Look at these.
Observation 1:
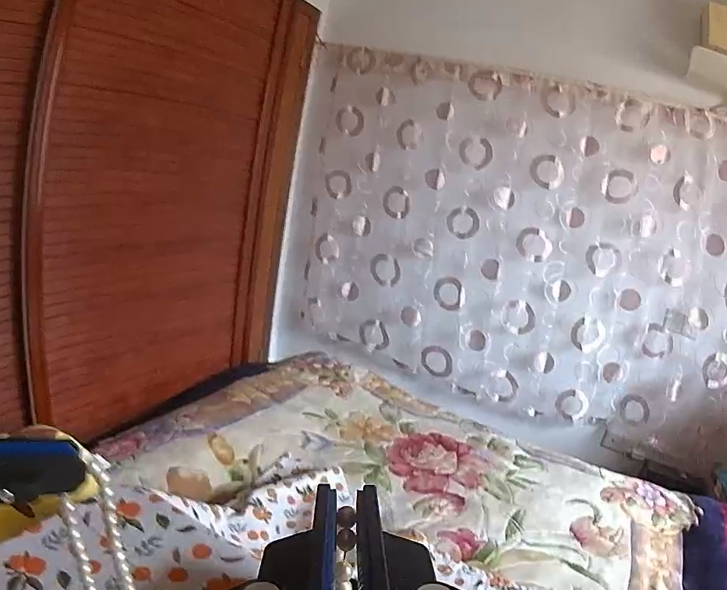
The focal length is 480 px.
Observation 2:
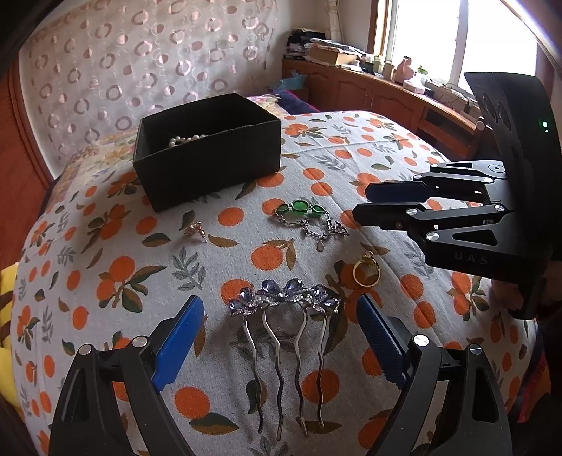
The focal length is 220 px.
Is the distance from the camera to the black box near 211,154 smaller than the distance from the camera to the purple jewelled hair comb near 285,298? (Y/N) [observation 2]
N
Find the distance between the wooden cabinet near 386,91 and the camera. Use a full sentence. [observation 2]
The estimated depth of the wooden cabinet near 386,91 from the camera is 1.01 m.
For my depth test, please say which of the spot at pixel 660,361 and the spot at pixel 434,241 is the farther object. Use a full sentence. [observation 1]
Of the spot at pixel 660,361 and the spot at pixel 434,241, the more remote from the camera is the spot at pixel 434,241.
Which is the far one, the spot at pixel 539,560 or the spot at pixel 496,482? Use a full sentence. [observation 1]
From the camera's viewpoint, the farther of the spot at pixel 539,560 and the spot at pixel 496,482 is the spot at pixel 496,482.
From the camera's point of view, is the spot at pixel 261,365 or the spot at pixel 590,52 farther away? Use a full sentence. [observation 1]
Of the spot at pixel 590,52 and the spot at pixel 261,365, the one sitting further away is the spot at pixel 590,52.
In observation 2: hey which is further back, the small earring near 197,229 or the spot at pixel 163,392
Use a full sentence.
Of the small earring near 197,229 and the spot at pixel 163,392, the one with the larger depth is the small earring near 197,229.
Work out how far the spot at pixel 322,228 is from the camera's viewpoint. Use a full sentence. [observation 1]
Measured from the camera, the spot at pixel 322,228 is 2.39 m away.
